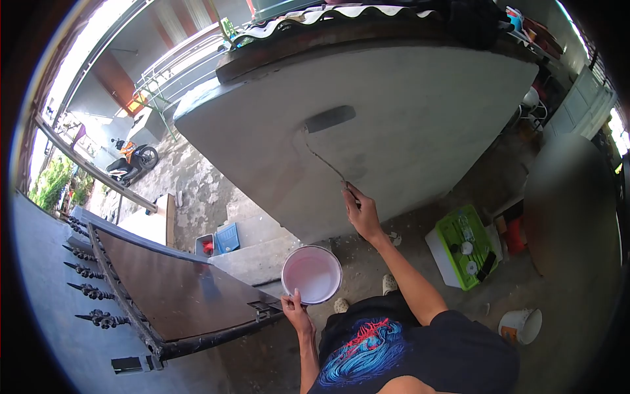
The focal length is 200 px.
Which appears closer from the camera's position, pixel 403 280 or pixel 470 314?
pixel 403 280

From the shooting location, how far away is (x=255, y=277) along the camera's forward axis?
1.443 metres

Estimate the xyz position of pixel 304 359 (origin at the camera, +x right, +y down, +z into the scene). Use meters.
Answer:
(-0.052, 0.405, 0.395)

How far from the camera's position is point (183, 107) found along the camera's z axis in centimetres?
30.2

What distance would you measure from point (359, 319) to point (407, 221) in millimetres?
1204

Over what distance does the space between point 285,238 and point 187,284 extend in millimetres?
1420

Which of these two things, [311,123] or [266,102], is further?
[311,123]

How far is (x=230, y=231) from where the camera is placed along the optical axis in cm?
182.7

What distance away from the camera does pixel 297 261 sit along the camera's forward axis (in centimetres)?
66.2

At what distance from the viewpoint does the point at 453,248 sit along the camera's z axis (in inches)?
43.30

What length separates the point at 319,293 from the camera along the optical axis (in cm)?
63.4

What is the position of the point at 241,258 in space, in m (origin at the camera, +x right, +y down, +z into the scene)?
(-0.686, 0.478, 1.515)

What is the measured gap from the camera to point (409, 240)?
1492 mm

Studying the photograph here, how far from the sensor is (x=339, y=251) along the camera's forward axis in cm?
153.3

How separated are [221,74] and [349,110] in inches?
11.16

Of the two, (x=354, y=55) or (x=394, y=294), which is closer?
(x=354, y=55)

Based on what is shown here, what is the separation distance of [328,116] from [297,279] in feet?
1.745

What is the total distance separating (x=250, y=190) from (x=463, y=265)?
4.350 ft

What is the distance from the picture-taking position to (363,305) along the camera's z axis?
0.536 metres

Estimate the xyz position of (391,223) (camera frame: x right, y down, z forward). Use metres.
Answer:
(0.530, 0.191, 1.566)

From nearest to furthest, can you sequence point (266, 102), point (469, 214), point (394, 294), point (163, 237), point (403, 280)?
point (266, 102) < point (403, 280) < point (394, 294) < point (469, 214) < point (163, 237)

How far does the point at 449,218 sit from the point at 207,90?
141.1 centimetres

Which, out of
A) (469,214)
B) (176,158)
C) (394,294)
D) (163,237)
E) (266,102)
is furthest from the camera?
(176,158)
